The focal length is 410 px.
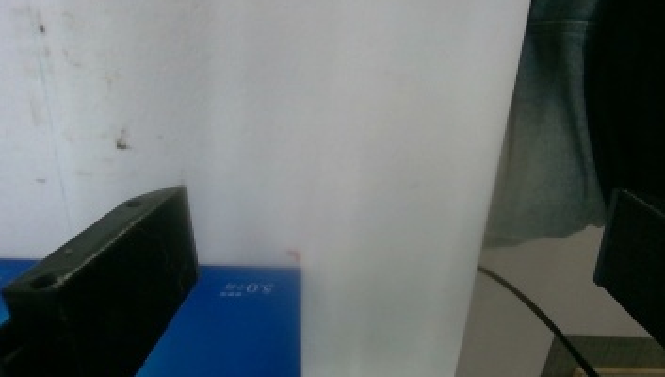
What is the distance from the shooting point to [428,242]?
313mm

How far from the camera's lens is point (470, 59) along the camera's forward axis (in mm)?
267

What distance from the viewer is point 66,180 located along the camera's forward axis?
0.276 meters

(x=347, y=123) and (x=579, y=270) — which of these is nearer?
(x=347, y=123)

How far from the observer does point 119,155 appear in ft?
0.894

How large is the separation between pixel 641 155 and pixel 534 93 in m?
0.110

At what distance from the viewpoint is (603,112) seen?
36.2cm

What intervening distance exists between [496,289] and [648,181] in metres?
0.888

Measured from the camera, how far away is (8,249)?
0.290 metres

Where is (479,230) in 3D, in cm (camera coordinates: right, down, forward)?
(11.5, 3.3, 31.3)

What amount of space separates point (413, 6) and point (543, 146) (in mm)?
222

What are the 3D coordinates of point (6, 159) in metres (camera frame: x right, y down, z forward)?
(-0.206, -0.019, 0.269)

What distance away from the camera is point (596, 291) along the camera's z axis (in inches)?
45.65

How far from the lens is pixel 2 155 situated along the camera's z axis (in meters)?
0.268

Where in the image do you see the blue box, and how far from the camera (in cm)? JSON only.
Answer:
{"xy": [228, 347], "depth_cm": 22.5}

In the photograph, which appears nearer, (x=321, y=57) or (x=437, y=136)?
(x=321, y=57)

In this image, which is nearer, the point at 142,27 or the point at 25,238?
the point at 142,27

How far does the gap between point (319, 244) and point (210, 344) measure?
107mm
